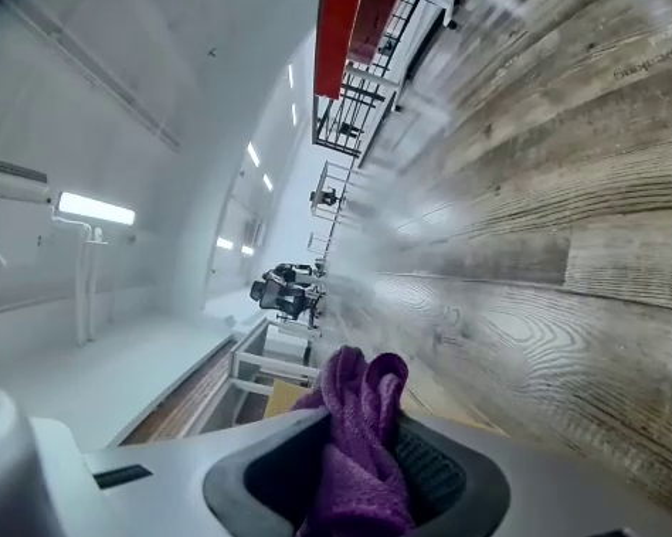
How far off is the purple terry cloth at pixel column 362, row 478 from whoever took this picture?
About 6.2 cm.
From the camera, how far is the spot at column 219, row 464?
About 4.5 cm.
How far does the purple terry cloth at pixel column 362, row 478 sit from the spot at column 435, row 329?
About 42.2 cm.
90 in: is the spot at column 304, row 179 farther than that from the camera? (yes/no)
Yes.
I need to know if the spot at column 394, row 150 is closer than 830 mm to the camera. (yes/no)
No.
